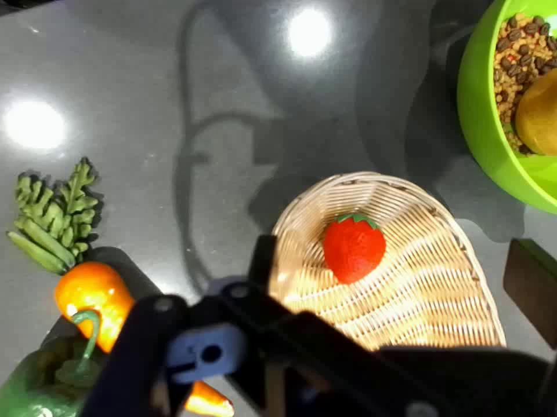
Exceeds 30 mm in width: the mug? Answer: no mug in this image
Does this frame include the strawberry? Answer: yes
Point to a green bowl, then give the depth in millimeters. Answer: (481, 133), 286 mm
